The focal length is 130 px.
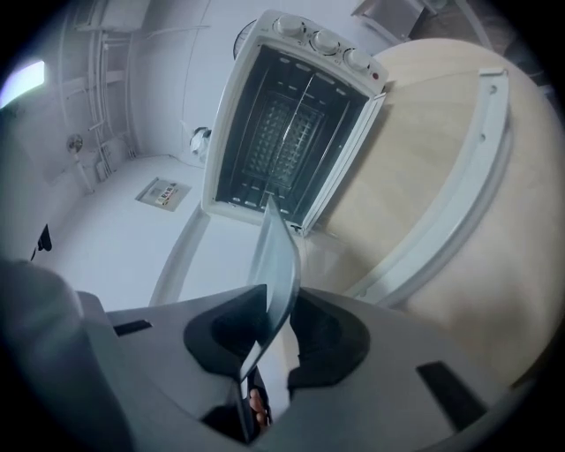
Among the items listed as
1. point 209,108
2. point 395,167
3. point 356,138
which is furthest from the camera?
point 209,108

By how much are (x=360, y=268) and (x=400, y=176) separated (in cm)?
14.3

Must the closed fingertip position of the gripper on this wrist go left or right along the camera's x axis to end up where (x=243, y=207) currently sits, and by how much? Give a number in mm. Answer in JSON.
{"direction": "left", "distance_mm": 77}

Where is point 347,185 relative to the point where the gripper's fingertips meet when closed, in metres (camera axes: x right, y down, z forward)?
(0.139, -0.126, 0.136)

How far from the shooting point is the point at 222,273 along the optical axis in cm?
114.9

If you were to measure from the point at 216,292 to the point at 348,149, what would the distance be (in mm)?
1300

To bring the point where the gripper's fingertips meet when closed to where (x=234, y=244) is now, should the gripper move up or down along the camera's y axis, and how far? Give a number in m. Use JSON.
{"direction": "down", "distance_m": 0.178}

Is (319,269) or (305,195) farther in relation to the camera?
(305,195)

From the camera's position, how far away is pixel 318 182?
0.296 meters

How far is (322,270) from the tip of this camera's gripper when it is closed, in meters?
0.177

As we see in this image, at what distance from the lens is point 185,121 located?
1230 mm

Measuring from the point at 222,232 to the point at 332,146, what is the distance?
1408 millimetres

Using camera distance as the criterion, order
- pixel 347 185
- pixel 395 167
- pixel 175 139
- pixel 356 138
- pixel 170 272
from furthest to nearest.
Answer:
pixel 175 139, pixel 170 272, pixel 347 185, pixel 356 138, pixel 395 167

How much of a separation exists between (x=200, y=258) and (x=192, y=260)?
0.080m

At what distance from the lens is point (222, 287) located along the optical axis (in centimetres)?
107.0

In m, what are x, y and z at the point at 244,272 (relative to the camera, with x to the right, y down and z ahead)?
(-0.350, 0.488, 1.240)

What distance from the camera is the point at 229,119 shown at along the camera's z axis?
183 millimetres

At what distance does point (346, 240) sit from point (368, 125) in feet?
0.672

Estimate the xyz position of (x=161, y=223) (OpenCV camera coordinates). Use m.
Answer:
(-1.147, 0.010, 1.037)

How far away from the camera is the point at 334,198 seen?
27.6cm

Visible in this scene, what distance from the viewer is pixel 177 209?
119.4 cm

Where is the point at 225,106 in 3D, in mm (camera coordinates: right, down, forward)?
(-88, -187, 164)

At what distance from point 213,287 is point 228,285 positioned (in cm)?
13.5

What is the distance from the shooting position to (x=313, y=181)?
1.009ft

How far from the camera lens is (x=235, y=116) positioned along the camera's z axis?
7.50 inches

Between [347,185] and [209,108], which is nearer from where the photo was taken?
[347,185]

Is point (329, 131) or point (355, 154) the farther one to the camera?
point (329, 131)
